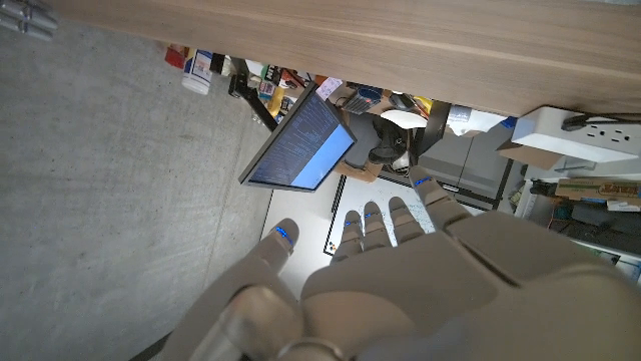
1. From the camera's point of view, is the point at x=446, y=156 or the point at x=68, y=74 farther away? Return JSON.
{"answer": "point at x=446, y=156"}
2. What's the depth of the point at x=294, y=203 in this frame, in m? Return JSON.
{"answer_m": 2.45}
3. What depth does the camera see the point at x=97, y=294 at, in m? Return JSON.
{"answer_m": 1.08}
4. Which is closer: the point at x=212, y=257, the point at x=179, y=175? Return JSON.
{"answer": "point at x=179, y=175"}
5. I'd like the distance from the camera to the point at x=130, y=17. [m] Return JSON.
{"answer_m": 0.56}
